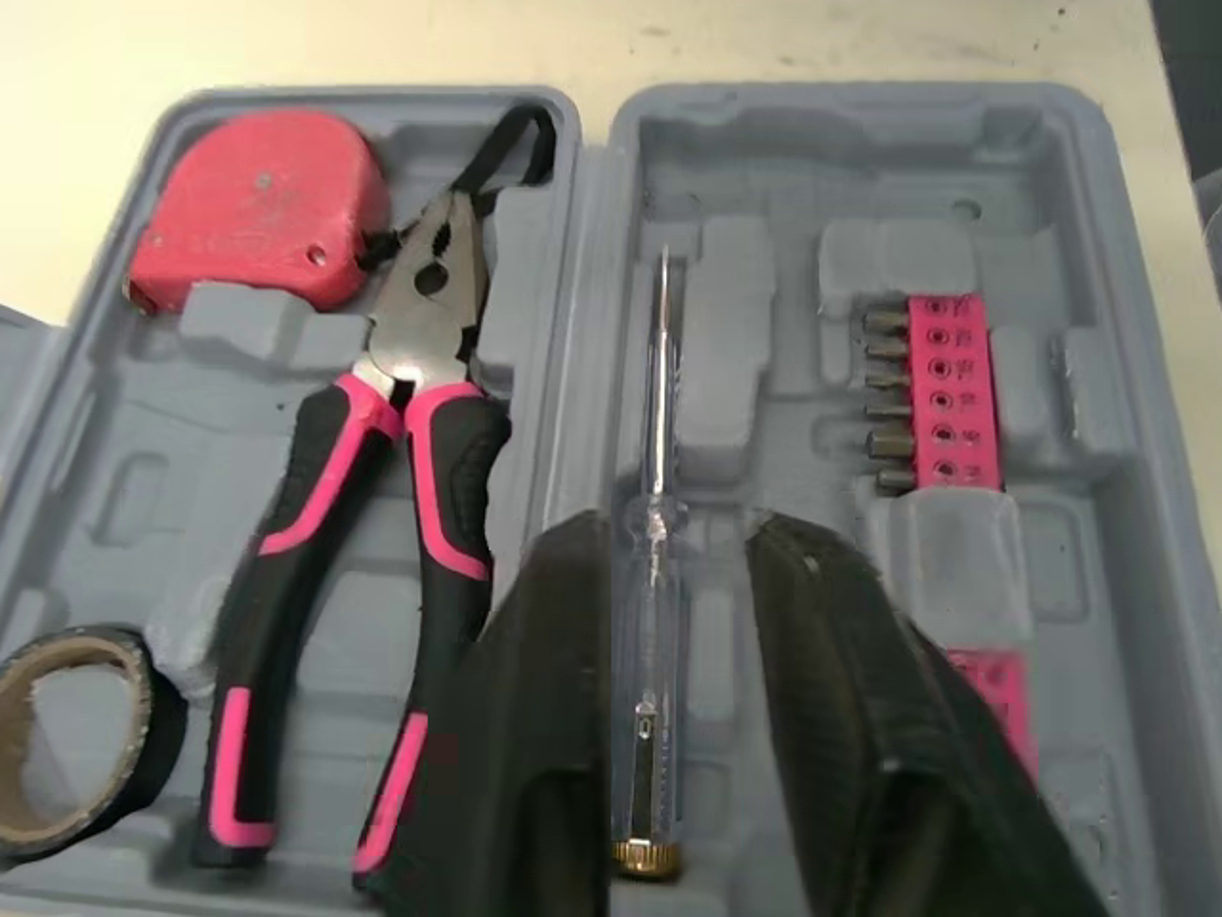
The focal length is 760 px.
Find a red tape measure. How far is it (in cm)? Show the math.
Pixel: (258, 201)
Edges: (156, 211), (391, 208)
Apparent size = √((391 − 156)² + (211 − 208)²) = 235 px
True size ≈ 5.9 cm
Depth = focal length × true size ÷ apparent size = 760 × 5.9 ÷ 235 = 19.1 cm
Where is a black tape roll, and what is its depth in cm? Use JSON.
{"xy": [75, 736], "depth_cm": 15.2}
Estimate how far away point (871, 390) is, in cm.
16.4
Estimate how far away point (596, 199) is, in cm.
18.0
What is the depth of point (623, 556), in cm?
15.3
